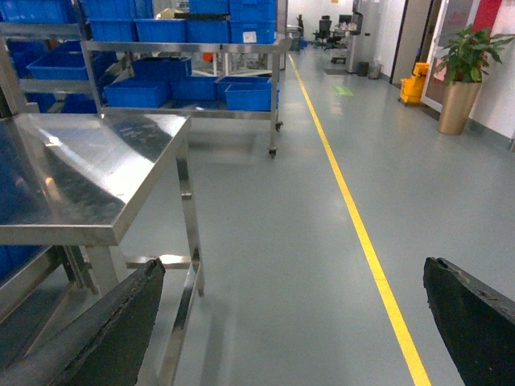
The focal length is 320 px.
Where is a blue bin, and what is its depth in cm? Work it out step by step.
Position in the image: (149, 26)
Edges: (138, 30), (185, 30)
Span in pixels = 185 - 138 = 47 px
Physical span ≈ 34.9 cm
Distance = focal length * physical span / span in pixels = 320 * 34.9 / 47 = 237.6 cm
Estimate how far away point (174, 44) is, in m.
2.42
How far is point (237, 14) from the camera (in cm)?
239.9
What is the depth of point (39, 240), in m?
0.50
